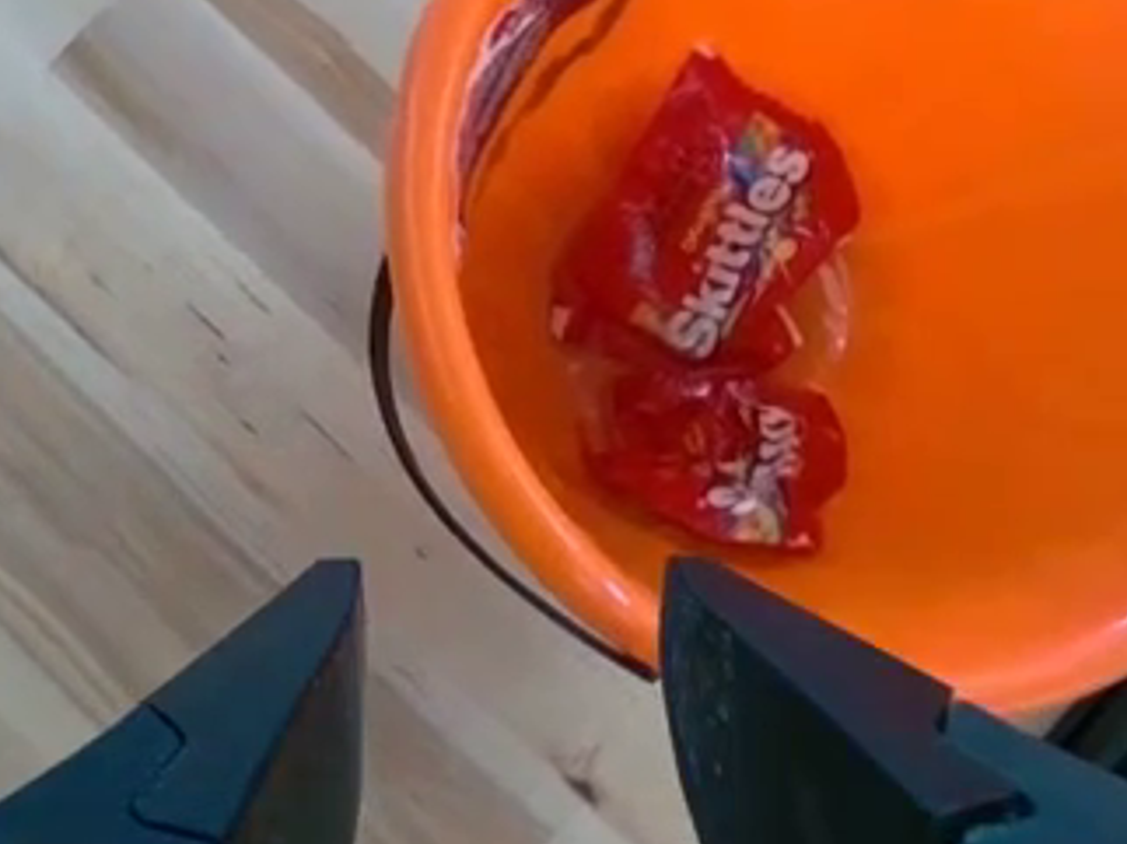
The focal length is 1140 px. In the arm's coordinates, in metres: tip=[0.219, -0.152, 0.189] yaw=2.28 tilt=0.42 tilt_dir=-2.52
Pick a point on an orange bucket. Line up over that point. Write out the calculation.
Orange bucket: pixel (435, 162)
Going straight down, the gripper lands at: (466, 546)
Offset right in the picture ~ -0.007 m
Offset up in the picture ~ 0.061 m
Picture right, in the arm's axes = (cos(yaw), sin(yaw)) = (cos(2.28), sin(2.28)) = (-0.651, 0.759)
Picture up, in the arm's axes = (-sin(yaw), cos(yaw)) = (-0.759, -0.651)
Move = offset right * picture right + offset up * picture up = -0.007 * (-0.651, 0.759) + 0.061 * (-0.759, -0.651) = (-0.042, -0.045) m
New position = tip + move = (0.219, -0.152) + (-0.042, -0.045) = (0.177, -0.197) m
Length of the move = sqrt((-0.042)**2 + (-0.045)**2) = 0.062 m
Lined up to begin with (within 0.02 m)? 0.062 >= 0.02, so no
